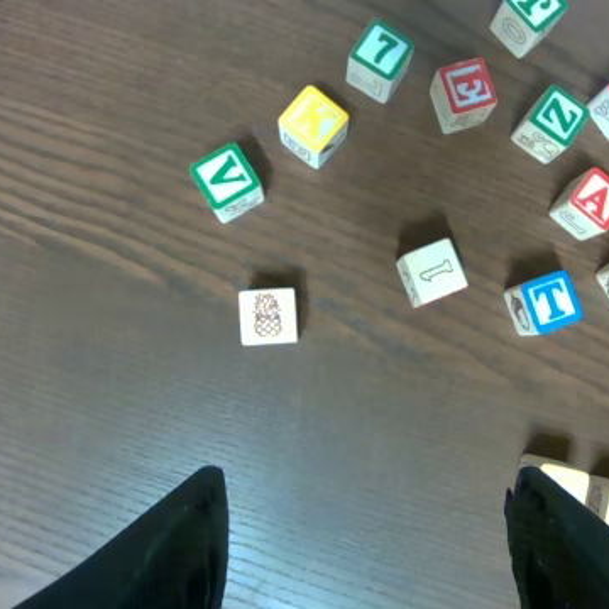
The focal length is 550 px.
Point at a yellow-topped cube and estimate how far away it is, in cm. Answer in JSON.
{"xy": [313, 124], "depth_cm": 31.3}
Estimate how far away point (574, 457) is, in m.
0.34
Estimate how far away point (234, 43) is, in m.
0.34
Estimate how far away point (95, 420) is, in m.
0.32
